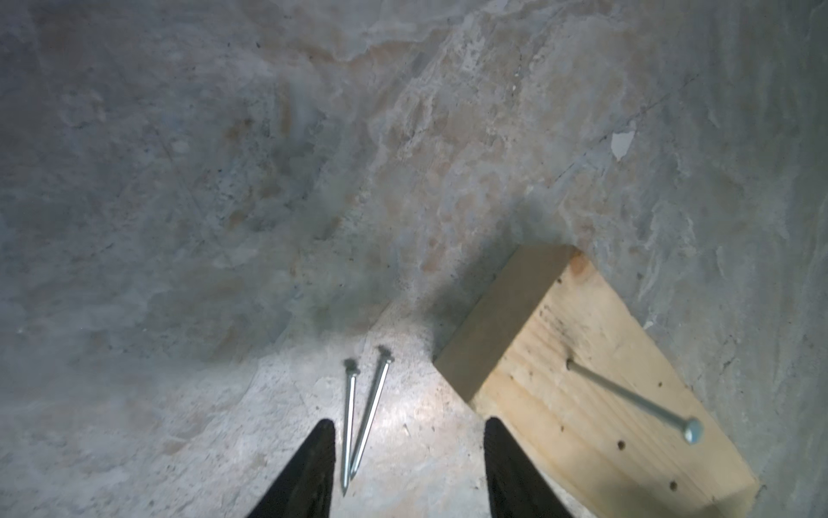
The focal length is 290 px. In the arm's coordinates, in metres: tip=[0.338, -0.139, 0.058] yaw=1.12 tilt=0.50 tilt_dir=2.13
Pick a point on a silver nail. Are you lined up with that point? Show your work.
Silver nail: at (386, 358)
Going straight down, the gripper lands at: (382, 370)
Gap right in the picture ≈ 0.002 m
Gap up in the picture ≈ 0.005 m
Picture right, in the arm's axes = (cos(yaw), sin(yaw)) = (cos(1.12), sin(1.12)) = (0.436, 0.900)
Picture up, in the arm's axes = (-sin(yaw), cos(yaw)) = (-0.900, 0.436)
Move = gap right · picture right + gap up · picture up = 0.002 · (0.436, 0.900) + 0.005 · (-0.900, 0.436) = (-0.004, 0.004) m
New position = tip + move = (0.338, -0.139) + (-0.004, 0.004) = (0.334, -0.135) m
Length of the move = √((-0.004)² + 0.004²) = 0.006 m
Lined up (within 0.02 m)? 0.006 < 0.02, so yes
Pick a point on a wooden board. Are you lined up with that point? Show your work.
Wooden board: at (550, 314)
Going straight down, the gripper lands at: (382, 370)
Gap right in the picture ≈ 0.065 m
Gap up in the picture ≈ 0.029 m
Picture right, in the arm's axes = (cos(yaw), sin(yaw)) = (cos(1.12), sin(1.12)) = (0.436, 0.900)
Picture up, in the arm's axes = (-sin(yaw), cos(yaw)) = (-0.900, 0.436)
Move = gap right · picture right + gap up · picture up = 0.065 · (0.436, 0.900) + 0.029 · (-0.900, 0.436) = (0.002, 0.071) m
New position = tip + move = (0.338, -0.139) + (0.002, 0.071) = (0.340, -0.068) m
Length of the move = √(0.002² + 0.071²) = 0.071 m
Lined up (within 0.02 m)? 0.071 ≥ 0.02, so no
